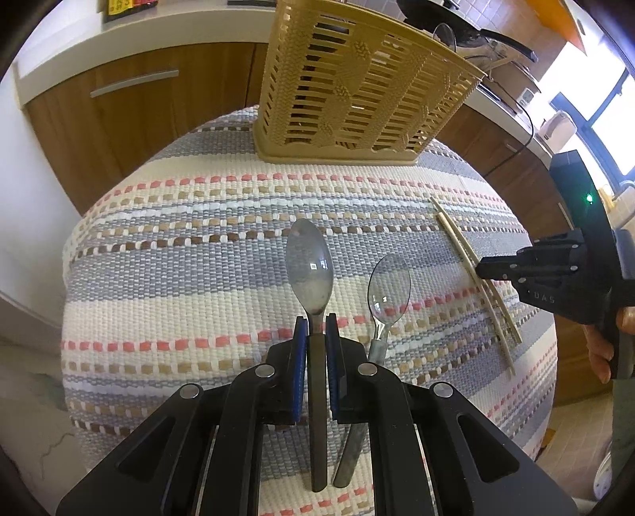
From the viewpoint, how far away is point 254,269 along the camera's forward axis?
6.22 inches

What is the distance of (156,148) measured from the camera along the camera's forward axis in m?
0.316

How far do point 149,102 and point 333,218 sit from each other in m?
0.330

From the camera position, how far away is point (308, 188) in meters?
0.198

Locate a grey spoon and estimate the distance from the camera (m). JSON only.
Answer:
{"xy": [310, 266], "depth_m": 0.122}

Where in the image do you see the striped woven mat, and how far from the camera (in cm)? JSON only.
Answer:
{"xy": [198, 246], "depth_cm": 15.2}

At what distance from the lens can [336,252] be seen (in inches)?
7.09

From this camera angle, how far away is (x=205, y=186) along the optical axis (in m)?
0.172

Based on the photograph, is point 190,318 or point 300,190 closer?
point 190,318

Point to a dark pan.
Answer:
(464, 28)

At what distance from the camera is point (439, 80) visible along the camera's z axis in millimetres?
139

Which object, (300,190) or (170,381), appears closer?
(170,381)

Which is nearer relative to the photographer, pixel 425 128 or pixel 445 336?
pixel 445 336

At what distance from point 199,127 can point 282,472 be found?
29.5 centimetres

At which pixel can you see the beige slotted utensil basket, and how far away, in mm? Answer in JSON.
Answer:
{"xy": [357, 91], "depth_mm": 146}

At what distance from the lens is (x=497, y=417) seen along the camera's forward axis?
157mm

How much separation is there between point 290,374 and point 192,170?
0.177 metres

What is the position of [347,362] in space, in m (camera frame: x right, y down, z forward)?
(0.012, 0.038, 0.088)

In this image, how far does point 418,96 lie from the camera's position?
156 millimetres

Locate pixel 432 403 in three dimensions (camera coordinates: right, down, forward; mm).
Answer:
(37, 45, 62)

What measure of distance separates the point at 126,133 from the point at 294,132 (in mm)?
320
